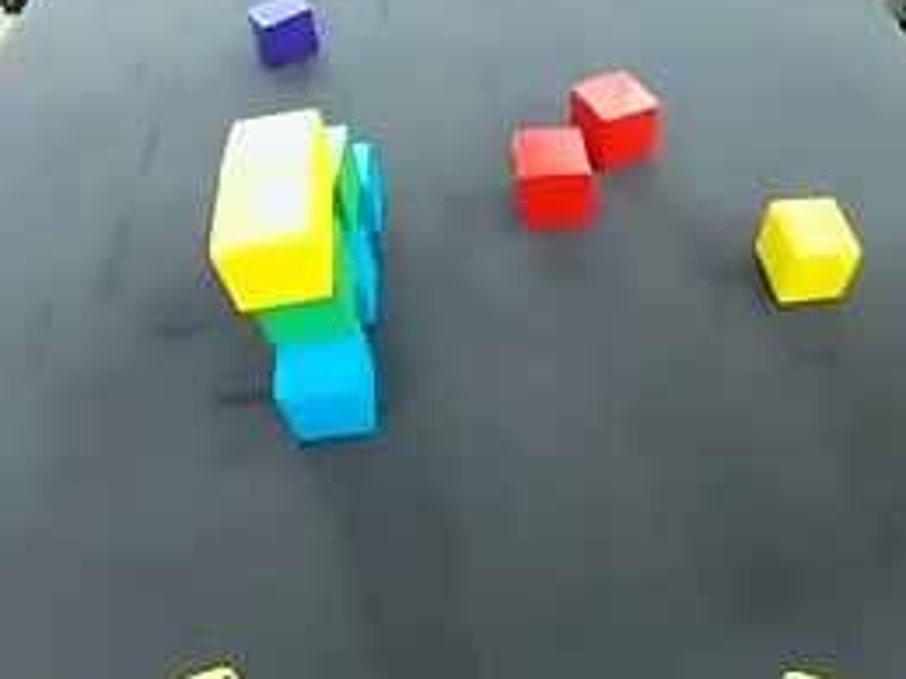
From the camera's viewpoint, would 'go left of the blue cube at (320, 379)' be a good hint for finding the red cube at (547, 155)?
No
From the camera's view, which side of the yellow cube at (809, 250) should I push, left or right, to slide it toward the purple cube at (281, 22)?
Right
Which is horizontally closer to the left edge of the image, the purple cube at (281, 22) or the red cube at (547, 155)?
The purple cube
If this photo were flipped top-to-bottom, on which side would the yellow cube at (809, 250) appear, left or right?
Right
If objects were handed over in order from the top of the image to the bottom, which of the red cube at (547, 155) or the blue cube at (320, 379) would be handed over last?
The blue cube
